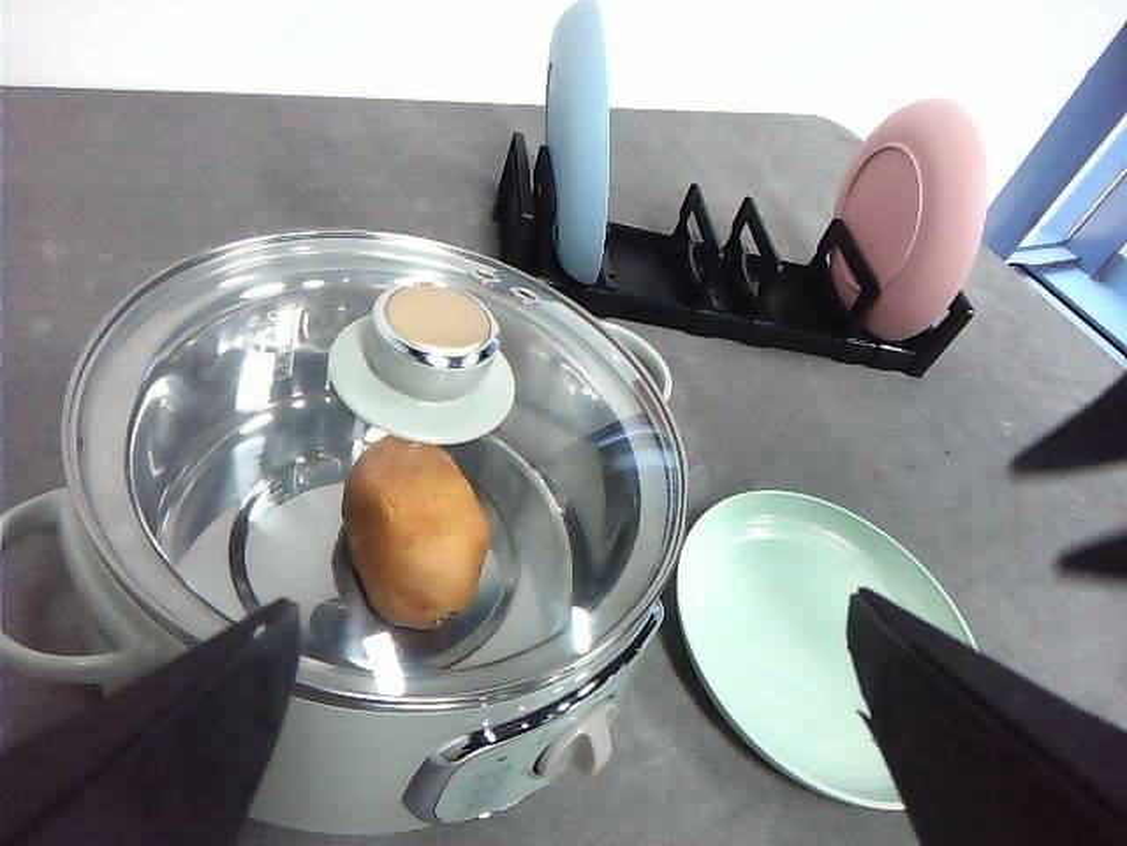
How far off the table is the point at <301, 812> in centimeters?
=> 5.0 centimeters
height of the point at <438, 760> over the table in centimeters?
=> 10.5 centimeters
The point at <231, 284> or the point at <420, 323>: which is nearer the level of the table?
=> the point at <231, 284>
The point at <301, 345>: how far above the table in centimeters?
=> 10.4 centimeters
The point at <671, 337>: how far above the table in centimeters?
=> 0.0 centimeters
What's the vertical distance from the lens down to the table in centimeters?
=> 38.7 centimeters
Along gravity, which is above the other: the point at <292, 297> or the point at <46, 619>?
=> the point at <292, 297>
